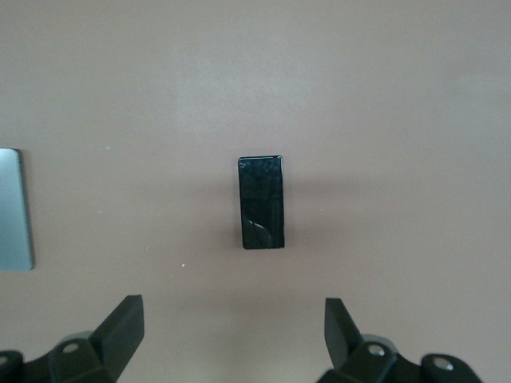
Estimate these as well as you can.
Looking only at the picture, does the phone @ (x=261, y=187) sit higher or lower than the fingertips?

higher

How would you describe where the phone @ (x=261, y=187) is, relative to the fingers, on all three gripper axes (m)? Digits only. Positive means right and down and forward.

[+0.021, -0.027, +0.355]

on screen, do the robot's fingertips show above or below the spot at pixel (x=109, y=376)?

above

